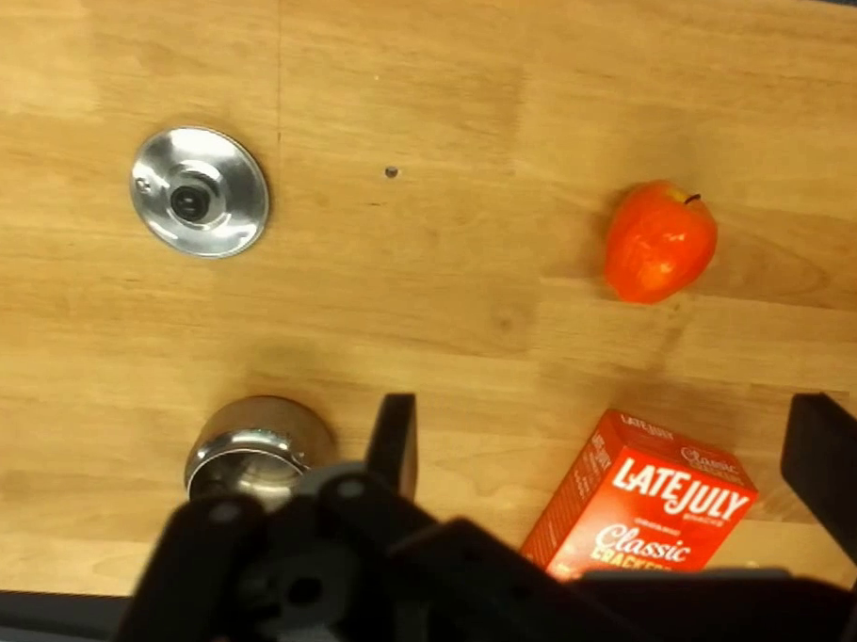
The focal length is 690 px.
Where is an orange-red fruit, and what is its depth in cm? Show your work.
Position in the image: (660, 243)
Opposite edges: (658, 302), (662, 180)
Apparent size = sqrt((662 - 658)^2 + (302 - 180)^2) = 122 px
True size ≈ 8.5 cm
Distance from the camera = focal length * true size / apparent size = 690 * 8.5 / 122 = 48.1 cm
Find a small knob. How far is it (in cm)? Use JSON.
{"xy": [189, 201], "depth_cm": 47.2}
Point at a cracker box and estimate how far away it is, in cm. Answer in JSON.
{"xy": [648, 499], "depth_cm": 57.5}
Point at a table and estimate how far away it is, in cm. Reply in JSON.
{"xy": [443, 311], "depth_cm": 55.3}
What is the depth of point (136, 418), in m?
0.583
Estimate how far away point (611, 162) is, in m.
0.505
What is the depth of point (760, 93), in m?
0.488
